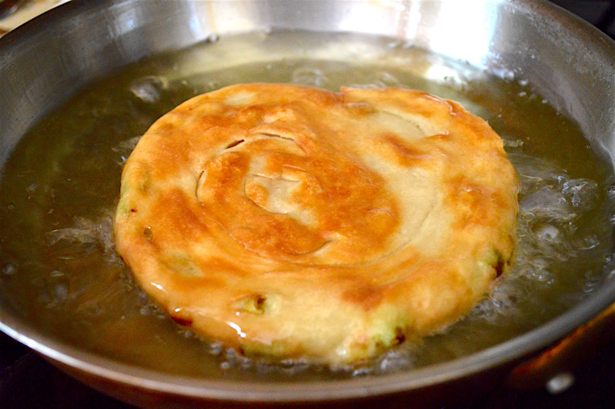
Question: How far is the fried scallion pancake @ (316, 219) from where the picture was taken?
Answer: Its depth is about 38.1 cm.

